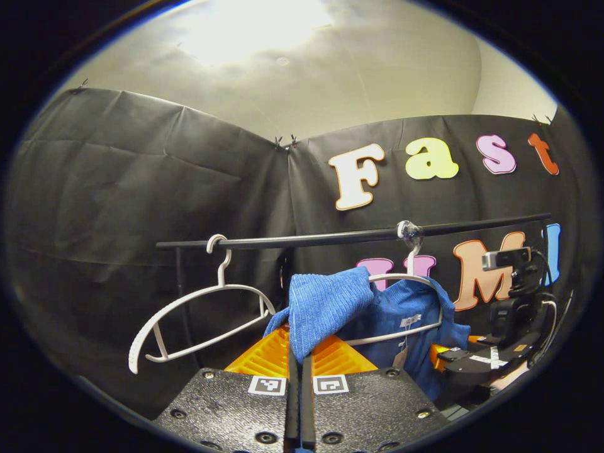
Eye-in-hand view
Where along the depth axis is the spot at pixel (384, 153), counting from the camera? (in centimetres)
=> 73.9 cm
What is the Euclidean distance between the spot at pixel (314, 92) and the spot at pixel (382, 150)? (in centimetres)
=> 82.7 cm
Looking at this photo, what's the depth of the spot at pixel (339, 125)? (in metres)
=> 0.992 m
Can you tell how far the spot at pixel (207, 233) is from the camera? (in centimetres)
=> 56.8 cm
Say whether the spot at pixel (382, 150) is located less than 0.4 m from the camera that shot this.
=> No
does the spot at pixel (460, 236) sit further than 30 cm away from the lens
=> Yes
